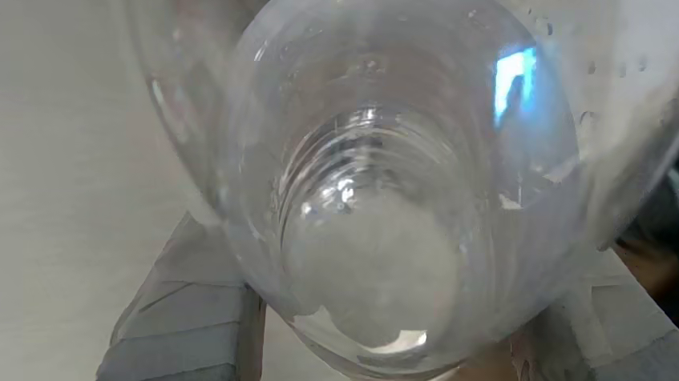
How far is the spot at pixel column 31, row 324 from me, looking through this camera?
267 mm
How far is the spot at pixel column 137, row 177 from me, looking through this camera?
291 mm
How far is the spot at pixel column 78, row 362 from me, looking through this camera?
265 mm
How far is the spot at pixel column 53, row 274 from me, looking through this camera?
274 mm
How far is the spot at pixel column 123, row 199 from me, looking through this camera?
287 mm
How far is the spot at pixel column 171, row 210 from me, looking through this camera?
288 mm
From this vantage point, how far off is the spot at pixel column 99, row 274?
277 mm
